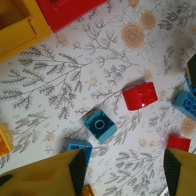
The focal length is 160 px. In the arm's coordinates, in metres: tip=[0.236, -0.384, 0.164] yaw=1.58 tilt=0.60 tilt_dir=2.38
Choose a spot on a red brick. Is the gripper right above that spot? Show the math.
Red brick: at (140, 96)
Going straight down, the gripper lands at: (80, 119)
Offset right in the image ≈ 0.087 m
Offset up in the image ≈ 0.032 m
Image right, in the arm's axes = (cos(yaw), sin(yaw)) = (cos(1.58), sin(1.58)) = (-0.009, 1.000)
Image up, in the arm's axes = (-sin(yaw), cos(yaw)) = (-1.000, -0.009)
Move = offset right · image right + offset up · image up = 0.087 · (-0.009, 1.000) + 0.032 · (-1.000, -0.009) = (-0.033, 0.087) m
Target = tip + move = (0.236, -0.384) + (-0.033, 0.087) = (0.203, -0.297) m
Length of the move = √((-0.033)² + 0.087²) = 0.093 m
Lined up (within 0.02 m)? 0.093 ≥ 0.02, so no
